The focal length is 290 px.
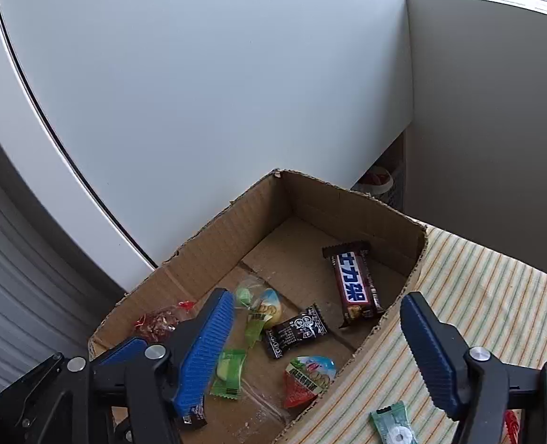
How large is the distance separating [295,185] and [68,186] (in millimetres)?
211

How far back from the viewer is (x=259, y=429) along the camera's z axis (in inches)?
6.94

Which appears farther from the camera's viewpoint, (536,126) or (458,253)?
(536,126)

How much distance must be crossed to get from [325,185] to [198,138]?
0.132m

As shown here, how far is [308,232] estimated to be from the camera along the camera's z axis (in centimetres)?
29.6

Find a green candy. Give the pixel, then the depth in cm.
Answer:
(229, 374), 20.9 cm

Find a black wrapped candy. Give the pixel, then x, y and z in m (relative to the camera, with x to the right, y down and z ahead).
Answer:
(297, 329), at (0.017, 0.086, 0.221)

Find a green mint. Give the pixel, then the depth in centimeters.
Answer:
(396, 433), 14.8 centimeters

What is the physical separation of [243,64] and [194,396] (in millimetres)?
293

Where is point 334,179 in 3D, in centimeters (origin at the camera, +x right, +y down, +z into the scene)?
(10.1, -7.1, 47.3)

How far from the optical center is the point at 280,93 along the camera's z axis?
324 millimetres

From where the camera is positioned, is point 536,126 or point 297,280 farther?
point 536,126

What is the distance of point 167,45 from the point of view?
0.210m

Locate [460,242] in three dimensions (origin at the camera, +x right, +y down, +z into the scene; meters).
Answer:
(0.174, 0.020, 0.233)

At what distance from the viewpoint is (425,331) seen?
0.262 feet

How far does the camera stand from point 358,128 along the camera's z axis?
0.468m

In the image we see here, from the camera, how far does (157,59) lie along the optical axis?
0.211 metres

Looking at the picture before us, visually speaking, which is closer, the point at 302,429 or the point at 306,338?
the point at 302,429

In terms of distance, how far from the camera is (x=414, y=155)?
0.681 meters

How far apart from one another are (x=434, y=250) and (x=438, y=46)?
0.469m
